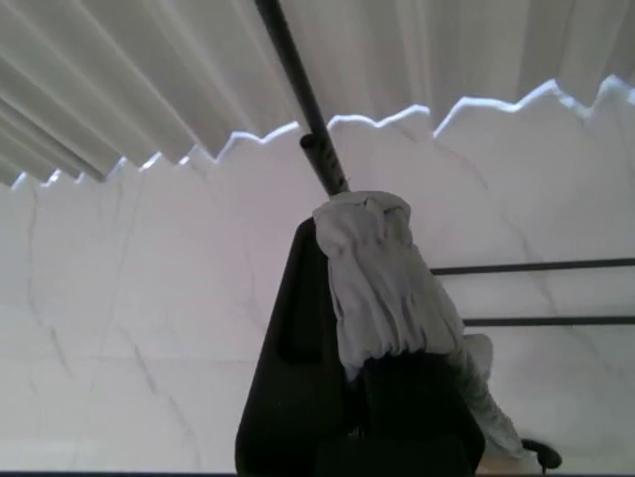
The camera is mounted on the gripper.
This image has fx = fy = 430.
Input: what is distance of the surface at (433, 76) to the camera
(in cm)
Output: ~123.8 cm
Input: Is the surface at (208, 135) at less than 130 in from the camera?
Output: yes
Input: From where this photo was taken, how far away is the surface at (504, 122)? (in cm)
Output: ~134.5 cm
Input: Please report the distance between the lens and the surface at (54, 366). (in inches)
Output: ~55.8 in
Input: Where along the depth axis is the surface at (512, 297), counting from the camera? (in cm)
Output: ~114.1 cm
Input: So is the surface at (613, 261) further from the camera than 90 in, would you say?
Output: no
